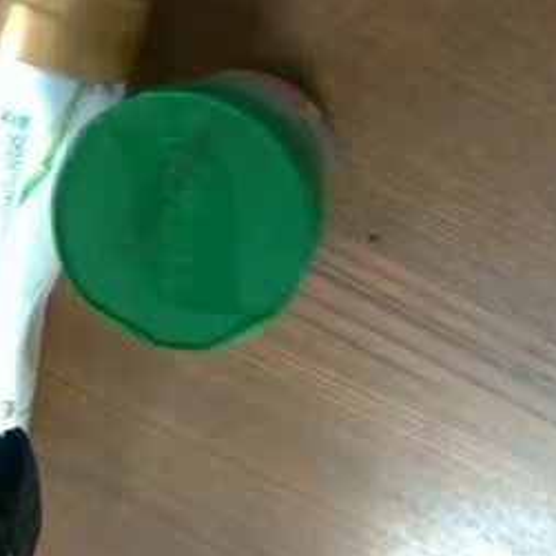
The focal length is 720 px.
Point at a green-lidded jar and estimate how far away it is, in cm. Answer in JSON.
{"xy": [193, 180], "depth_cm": 17.2}
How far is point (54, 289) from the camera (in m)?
0.278
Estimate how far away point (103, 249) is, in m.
0.180
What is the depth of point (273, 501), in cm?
28.8
